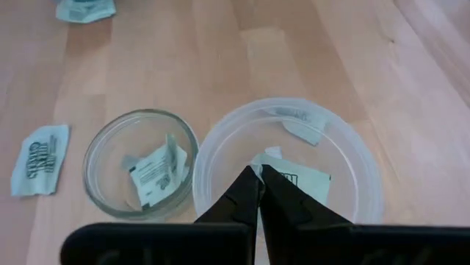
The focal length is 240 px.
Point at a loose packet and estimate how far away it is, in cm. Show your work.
Location: (40, 159)
Edges: (30, 195), (49, 125)
Apparent size = √((49 - 30)² + (195 - 125)²) = 73 px
Real size ≈ 6.1 cm
Depth = focal length · real size / apparent size = 240 · 6.1 / 73 = 20.1 cm
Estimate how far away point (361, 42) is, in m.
0.25
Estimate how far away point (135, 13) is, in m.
0.27
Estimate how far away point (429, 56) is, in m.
0.24
